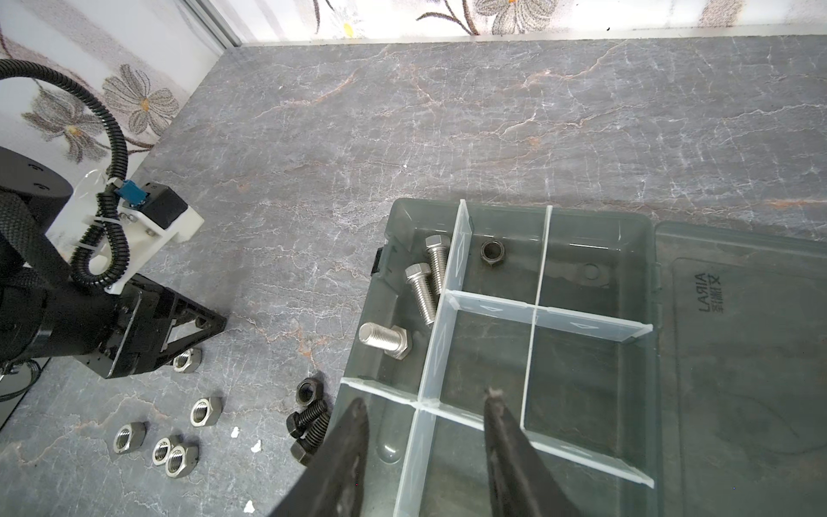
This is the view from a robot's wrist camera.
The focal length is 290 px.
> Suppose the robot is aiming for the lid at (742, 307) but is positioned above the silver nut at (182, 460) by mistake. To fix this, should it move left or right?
right
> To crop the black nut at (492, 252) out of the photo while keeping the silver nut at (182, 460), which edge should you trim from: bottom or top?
top
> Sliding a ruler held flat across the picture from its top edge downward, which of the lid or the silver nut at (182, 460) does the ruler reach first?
the lid
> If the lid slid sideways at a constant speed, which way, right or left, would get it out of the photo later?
left
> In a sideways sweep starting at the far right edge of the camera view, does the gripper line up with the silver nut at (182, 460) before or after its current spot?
after
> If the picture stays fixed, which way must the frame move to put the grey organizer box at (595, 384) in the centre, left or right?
right
